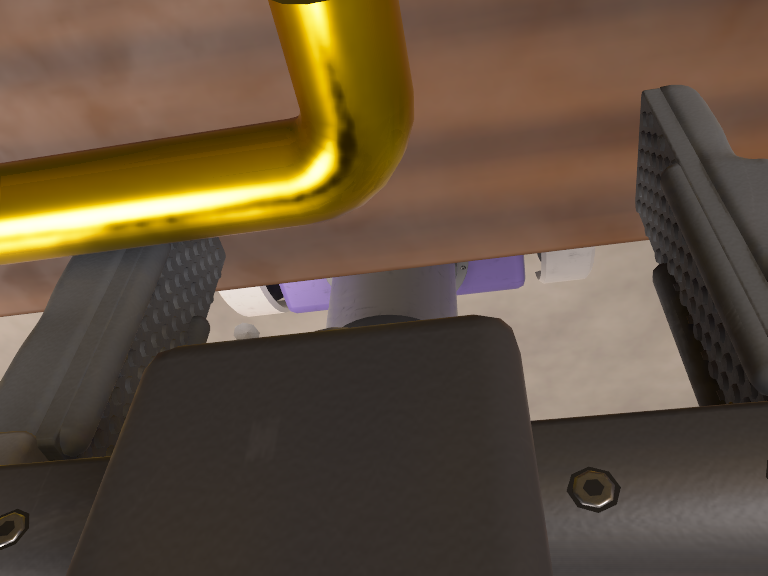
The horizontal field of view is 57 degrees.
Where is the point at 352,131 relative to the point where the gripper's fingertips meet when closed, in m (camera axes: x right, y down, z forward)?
(-0.011, 0.001, -0.052)

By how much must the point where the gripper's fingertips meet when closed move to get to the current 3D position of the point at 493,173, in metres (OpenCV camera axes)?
(0.036, -0.021, 0.121)

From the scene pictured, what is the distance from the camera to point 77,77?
0.256 meters

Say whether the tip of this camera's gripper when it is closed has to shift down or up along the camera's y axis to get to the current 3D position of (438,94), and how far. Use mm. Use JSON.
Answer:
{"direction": "up", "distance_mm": 46}

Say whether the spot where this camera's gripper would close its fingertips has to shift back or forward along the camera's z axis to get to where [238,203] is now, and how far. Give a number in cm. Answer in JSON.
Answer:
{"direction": "back", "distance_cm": 4.3}

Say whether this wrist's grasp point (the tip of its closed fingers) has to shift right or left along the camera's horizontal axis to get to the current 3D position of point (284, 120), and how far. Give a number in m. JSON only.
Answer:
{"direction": "left", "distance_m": 0.023}

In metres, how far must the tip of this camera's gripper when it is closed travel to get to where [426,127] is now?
0.115

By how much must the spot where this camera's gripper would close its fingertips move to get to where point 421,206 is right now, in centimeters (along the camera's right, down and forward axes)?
(0.9, -1.0, 13.3)

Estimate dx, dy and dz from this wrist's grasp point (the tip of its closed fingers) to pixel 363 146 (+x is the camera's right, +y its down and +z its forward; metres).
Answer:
(-0.009, 0.003, -0.050)

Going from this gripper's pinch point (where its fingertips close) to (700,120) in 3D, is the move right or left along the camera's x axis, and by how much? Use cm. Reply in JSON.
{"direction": "right", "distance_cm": 5.0}

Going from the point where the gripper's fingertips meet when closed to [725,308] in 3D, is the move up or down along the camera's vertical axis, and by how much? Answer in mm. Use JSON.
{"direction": "down", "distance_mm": 26}

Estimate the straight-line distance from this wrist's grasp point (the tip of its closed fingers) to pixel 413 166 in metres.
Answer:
0.123

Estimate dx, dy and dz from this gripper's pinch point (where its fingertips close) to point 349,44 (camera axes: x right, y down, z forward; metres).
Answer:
(-0.011, -0.009, -0.061)

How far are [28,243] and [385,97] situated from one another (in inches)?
2.61

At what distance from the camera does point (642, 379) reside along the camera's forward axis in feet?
5.430

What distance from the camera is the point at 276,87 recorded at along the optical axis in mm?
256

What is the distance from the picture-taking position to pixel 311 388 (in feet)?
0.175

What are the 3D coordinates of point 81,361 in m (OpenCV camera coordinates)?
(-0.047, 0.011, 0.110)
